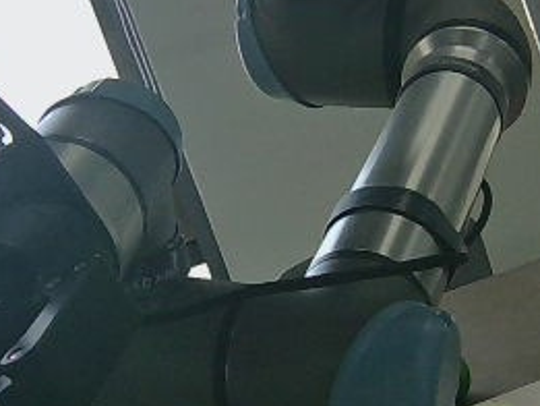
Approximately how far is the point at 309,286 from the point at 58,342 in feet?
0.64

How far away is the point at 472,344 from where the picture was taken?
1.05 meters

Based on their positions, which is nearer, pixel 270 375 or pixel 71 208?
pixel 71 208

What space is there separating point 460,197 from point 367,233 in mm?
81

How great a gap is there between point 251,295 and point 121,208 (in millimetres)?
75

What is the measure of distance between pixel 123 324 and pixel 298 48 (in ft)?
1.76

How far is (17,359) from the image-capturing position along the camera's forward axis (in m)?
0.26

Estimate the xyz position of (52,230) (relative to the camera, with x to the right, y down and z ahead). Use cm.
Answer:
(-7.9, 1.0, 35.2)

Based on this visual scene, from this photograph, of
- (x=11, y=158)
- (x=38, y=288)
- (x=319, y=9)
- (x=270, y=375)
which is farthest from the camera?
(x=319, y=9)

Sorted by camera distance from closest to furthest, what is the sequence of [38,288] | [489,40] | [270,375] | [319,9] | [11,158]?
[38,288] < [11,158] < [270,375] < [489,40] < [319,9]

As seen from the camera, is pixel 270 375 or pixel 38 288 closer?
pixel 38 288

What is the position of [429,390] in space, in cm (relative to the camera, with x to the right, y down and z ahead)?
(6.8, 8.0, 41.1)

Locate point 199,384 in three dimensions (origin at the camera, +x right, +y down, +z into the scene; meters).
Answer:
(-0.033, 0.085, 0.448)

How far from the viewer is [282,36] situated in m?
0.80

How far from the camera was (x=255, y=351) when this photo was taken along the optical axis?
1.432 feet

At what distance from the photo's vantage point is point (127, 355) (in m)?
0.46

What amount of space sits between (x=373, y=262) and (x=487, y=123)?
19.3 cm

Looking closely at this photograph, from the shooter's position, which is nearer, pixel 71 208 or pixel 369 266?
pixel 71 208

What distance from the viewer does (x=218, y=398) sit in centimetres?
44.7

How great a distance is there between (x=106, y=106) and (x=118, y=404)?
14.6cm

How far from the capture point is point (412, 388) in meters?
0.41

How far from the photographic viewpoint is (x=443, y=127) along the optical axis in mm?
601

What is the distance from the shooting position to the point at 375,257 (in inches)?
19.28
